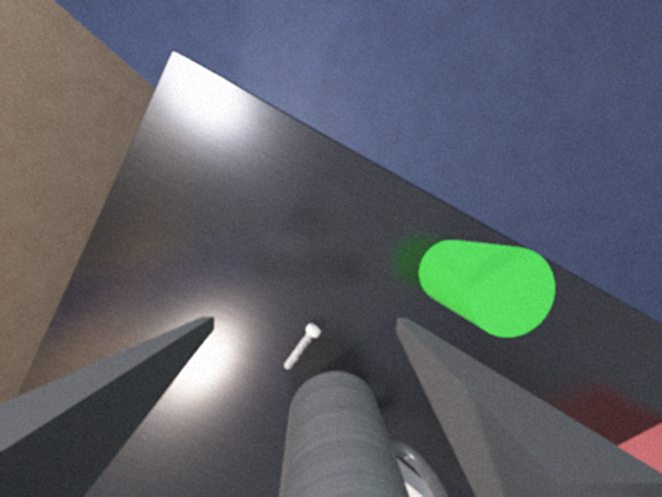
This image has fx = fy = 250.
real distance the mug near (x=344, y=444) to the bolt near (x=303, y=344)	75 millimeters.
depth margin the point at (x=84, y=207) over the bolt near (x=303, y=344)	174 millimeters.
depth reading for the point at (x=123, y=215)	191 millimeters.
camera-nearest of the point at (x=186, y=469) and the cylinder near (x=489, y=285)	The cylinder near (x=489, y=285).
farthest of the mug near (x=344, y=444) and the point at (x=636, y=55)	The point at (x=636, y=55).
the point at (x=402, y=127) z distance from camera	819 millimeters.
measured depth of the point at (x=272, y=388)	213 millimeters.
the point at (x=503, y=49) z distance from camera	819 millimeters.
